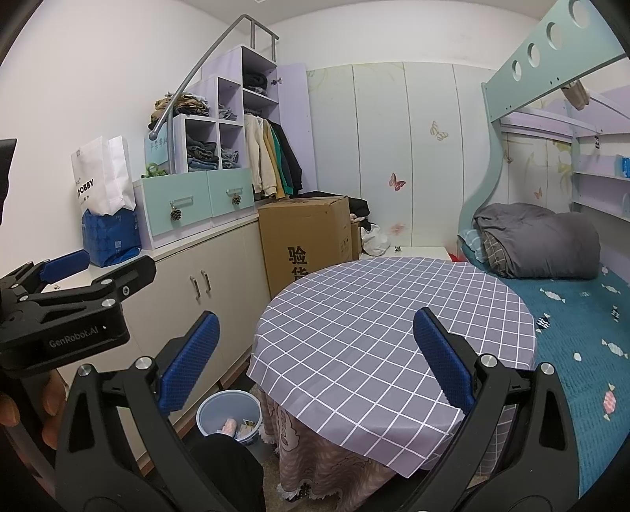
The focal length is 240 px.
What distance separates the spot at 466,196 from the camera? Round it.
153 centimetres or so.
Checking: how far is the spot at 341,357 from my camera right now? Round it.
Close to 34 centimetres.
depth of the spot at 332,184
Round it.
Maybe 186 centimetres.
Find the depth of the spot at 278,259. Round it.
That's 136 centimetres.
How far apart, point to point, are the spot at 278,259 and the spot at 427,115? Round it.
I'd say 145 centimetres.
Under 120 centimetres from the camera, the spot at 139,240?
Yes
